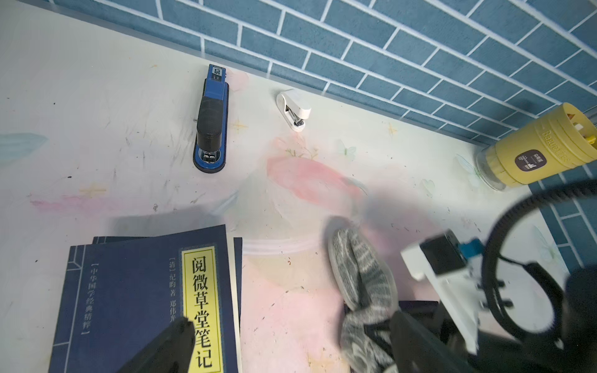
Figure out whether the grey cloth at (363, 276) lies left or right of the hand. right
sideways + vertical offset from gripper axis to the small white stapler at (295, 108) 0.6 cm right, then 5.9 cm up
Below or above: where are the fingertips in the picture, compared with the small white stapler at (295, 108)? below
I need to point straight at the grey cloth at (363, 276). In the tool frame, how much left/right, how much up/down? 9.4 cm right, then 12.0 cm down
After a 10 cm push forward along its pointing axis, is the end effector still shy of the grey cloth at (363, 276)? yes
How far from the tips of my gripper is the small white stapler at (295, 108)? 29.9 cm
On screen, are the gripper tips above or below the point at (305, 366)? above
